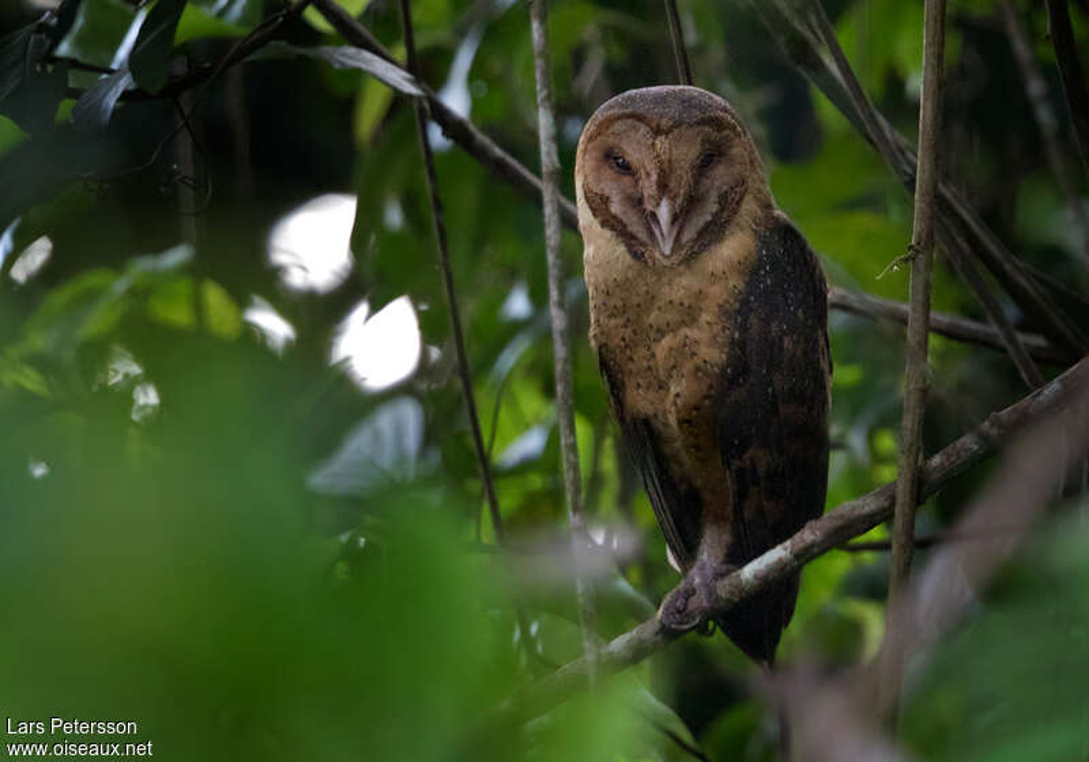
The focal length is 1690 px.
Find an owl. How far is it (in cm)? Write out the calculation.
Pixel: (705, 340)
Endpoints: (656, 87), (767, 663)
Span in pixels = √((767 − 656)² + (663 − 87)²) = 587 px
Physical span ≈ 29.0 cm
Depth = focal length × physical span / span in pixels = 1690 × 29.0 / 587 = 83.5 cm
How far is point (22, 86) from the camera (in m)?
0.79
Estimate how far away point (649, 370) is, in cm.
85.4
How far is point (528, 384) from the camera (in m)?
1.19
